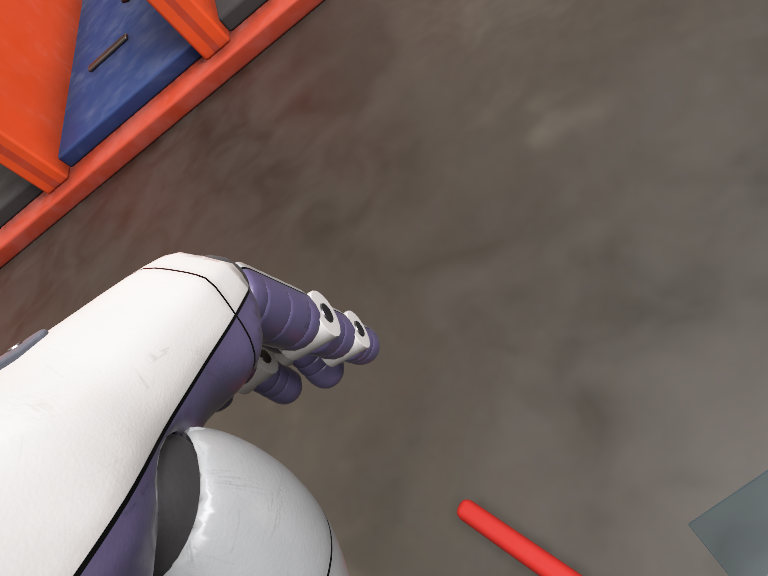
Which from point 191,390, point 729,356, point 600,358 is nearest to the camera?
point 191,390

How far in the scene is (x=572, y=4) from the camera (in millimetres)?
423

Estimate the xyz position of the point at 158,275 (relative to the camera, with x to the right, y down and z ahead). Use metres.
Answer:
(-0.045, -0.002, 0.123)

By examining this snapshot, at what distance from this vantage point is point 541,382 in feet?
0.990

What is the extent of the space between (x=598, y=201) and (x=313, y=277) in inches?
7.71

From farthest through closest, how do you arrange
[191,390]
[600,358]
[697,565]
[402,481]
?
[402,481] → [600,358] → [697,565] → [191,390]

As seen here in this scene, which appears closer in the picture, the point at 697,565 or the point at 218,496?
the point at 218,496

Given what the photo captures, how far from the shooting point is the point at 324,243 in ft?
1.453

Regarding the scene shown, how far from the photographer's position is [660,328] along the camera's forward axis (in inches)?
11.14

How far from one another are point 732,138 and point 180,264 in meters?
0.291

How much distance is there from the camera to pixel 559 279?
0.324 metres

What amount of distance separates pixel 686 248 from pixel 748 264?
2.8cm

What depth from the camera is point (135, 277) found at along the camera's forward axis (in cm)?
12.2

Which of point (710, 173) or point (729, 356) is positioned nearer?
point (729, 356)

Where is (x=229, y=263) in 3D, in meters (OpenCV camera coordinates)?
(-0.035, -0.005, 0.138)

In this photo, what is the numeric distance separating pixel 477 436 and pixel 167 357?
229 mm

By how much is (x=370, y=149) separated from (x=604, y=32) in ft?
0.583

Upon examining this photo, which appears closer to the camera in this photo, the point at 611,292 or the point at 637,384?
the point at 637,384

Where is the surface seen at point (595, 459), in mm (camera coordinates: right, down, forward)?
(93, 75, 271)

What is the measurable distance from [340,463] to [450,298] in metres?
0.112

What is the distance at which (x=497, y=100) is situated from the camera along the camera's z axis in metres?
0.417

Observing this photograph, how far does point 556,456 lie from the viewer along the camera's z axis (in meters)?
0.280

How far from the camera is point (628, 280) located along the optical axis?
0.303m
